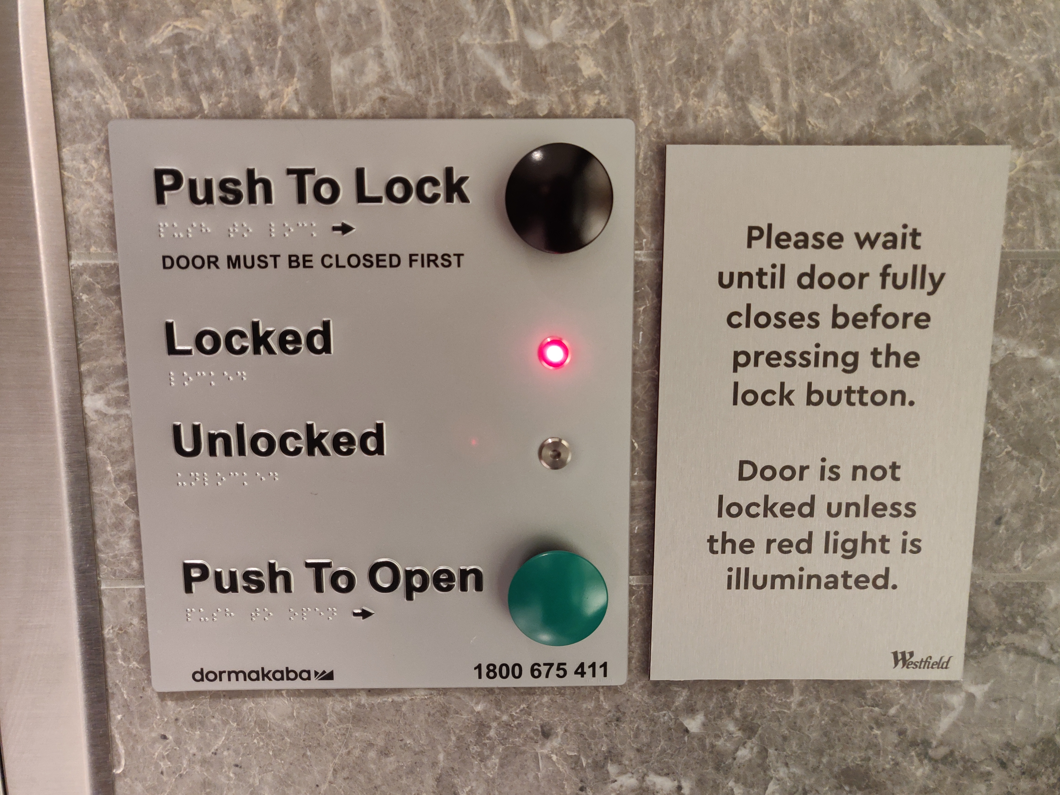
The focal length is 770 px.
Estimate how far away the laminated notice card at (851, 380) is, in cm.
35.1
